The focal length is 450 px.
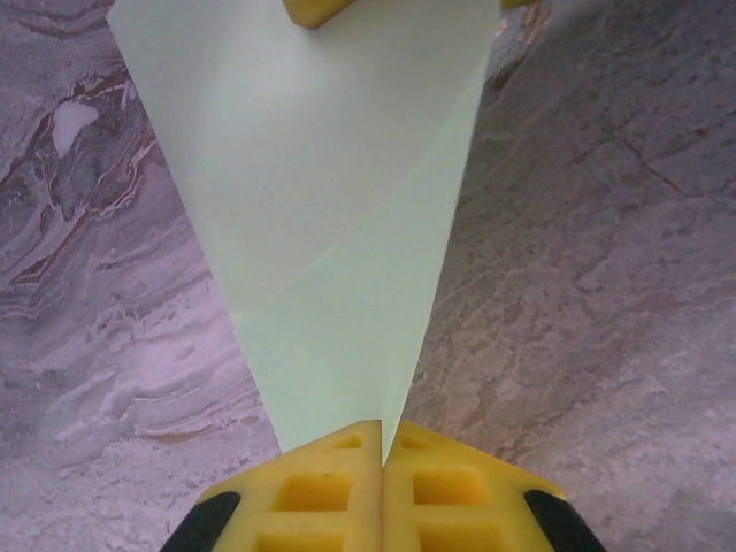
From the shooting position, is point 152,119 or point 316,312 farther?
point 152,119

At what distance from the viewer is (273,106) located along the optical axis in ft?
0.406

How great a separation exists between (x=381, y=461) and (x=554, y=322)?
4.8 centimetres

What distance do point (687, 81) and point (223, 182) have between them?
11.4 cm

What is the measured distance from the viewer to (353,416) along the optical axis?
0.359ft

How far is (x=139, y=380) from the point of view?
134 millimetres

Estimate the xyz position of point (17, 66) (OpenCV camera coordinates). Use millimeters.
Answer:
(-134, -79, 169)

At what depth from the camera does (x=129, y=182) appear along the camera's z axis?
143 mm

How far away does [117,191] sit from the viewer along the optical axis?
14.4 centimetres

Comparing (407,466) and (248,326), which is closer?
(407,466)

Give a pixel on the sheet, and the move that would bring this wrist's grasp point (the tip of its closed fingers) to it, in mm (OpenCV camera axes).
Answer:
(332, 219), offset (-12, -50, 23)

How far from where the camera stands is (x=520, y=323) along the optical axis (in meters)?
0.098

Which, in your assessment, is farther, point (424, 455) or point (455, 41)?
point (455, 41)

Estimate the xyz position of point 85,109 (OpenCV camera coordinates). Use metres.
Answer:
(-0.099, -0.057, 0.153)

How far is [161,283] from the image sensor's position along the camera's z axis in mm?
134

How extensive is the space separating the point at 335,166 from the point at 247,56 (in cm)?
4.4

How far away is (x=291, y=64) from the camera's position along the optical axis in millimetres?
122

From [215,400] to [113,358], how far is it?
1.61 inches
